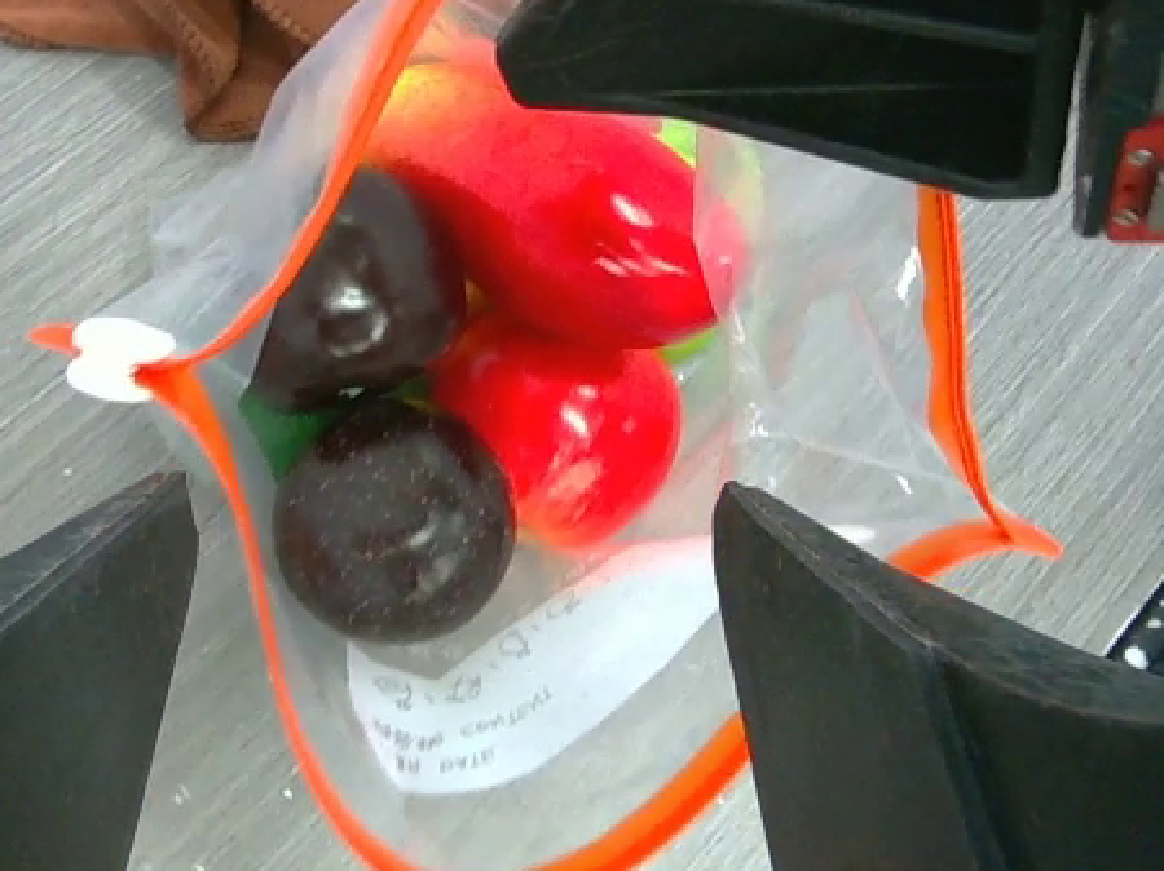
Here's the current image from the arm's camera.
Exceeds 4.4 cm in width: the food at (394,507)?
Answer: Yes.
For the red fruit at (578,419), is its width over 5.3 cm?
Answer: Yes.
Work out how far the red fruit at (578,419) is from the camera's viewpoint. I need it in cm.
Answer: 28.4
